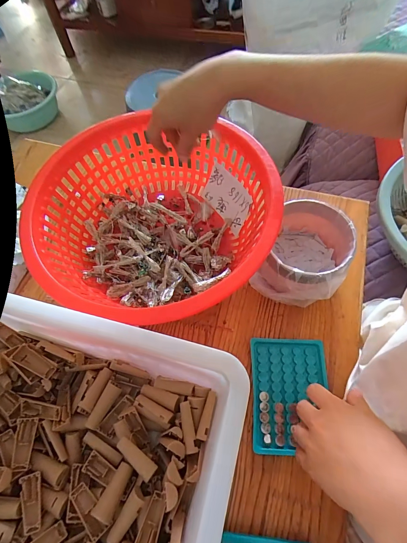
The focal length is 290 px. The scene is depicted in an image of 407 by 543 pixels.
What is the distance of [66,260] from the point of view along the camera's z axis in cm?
38.9

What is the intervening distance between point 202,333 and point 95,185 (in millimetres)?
291

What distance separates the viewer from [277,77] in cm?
27.0

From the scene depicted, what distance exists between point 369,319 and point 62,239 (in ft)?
1.510

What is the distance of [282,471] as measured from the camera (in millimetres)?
327

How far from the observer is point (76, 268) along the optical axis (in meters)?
0.399

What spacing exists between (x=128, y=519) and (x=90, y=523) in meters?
0.038

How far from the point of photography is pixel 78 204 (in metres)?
0.443

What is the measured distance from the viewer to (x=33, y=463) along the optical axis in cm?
31.1

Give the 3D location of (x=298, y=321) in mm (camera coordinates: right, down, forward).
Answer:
(134, 70, 402)

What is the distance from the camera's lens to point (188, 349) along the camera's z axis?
27.5 cm

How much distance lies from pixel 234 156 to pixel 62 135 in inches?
53.61

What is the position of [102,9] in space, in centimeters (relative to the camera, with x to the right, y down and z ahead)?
(-54.4, -141.0, 154.0)

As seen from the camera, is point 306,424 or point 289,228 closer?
point 306,424

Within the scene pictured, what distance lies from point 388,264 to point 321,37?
526mm

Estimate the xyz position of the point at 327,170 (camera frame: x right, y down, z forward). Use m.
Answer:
(0.305, -0.248, 0.706)

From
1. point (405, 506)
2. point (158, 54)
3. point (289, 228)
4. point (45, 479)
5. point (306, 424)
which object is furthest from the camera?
point (158, 54)

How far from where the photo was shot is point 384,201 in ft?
1.626

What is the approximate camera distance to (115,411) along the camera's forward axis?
13.23 inches

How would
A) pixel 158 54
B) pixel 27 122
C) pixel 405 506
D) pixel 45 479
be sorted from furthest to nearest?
1. pixel 158 54
2. pixel 27 122
3. pixel 45 479
4. pixel 405 506

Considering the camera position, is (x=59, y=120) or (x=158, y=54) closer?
(x=59, y=120)

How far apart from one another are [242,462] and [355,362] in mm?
192

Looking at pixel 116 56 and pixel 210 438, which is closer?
pixel 210 438
